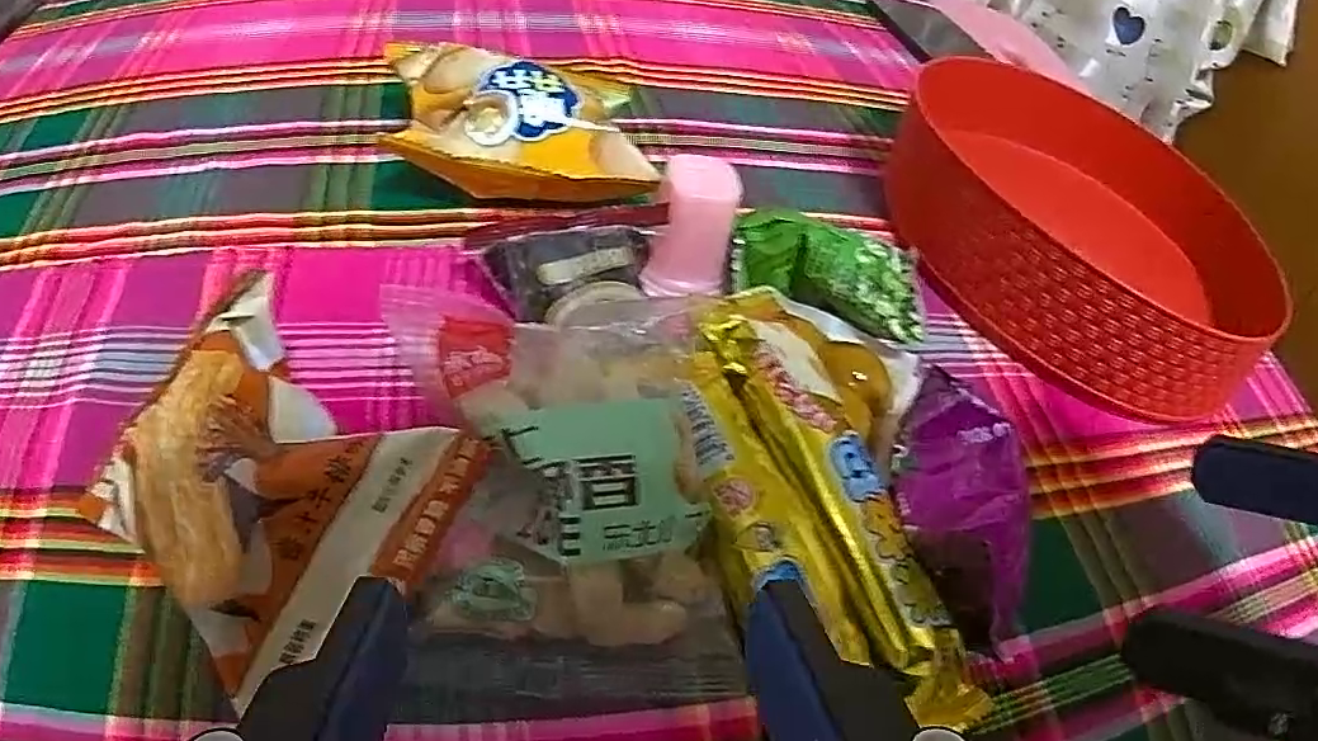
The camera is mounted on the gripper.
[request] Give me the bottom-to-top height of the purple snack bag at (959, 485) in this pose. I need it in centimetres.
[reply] It's 4 cm tall.
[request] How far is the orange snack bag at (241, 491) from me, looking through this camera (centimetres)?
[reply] That's 14 cm.
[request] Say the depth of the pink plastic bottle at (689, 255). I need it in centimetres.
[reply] Looks like 26 cm.
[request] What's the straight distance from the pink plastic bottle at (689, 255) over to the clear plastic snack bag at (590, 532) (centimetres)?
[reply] That's roughly 14 cm.
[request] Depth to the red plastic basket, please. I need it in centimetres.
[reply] Somewhere near 34 cm.
